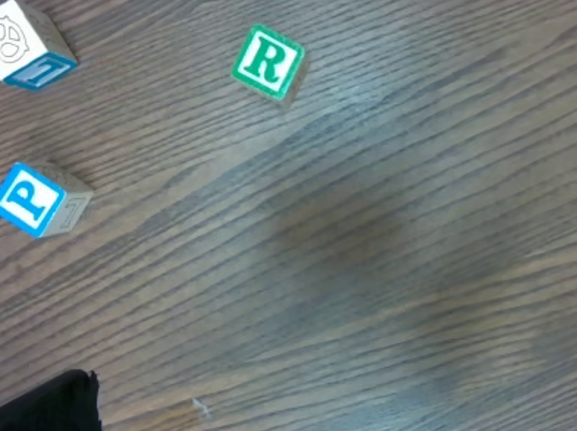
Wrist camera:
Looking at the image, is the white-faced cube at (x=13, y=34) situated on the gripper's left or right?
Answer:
Left.
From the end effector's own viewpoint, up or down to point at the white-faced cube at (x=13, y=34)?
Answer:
Up.
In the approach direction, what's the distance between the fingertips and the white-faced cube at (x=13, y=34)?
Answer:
177mm.
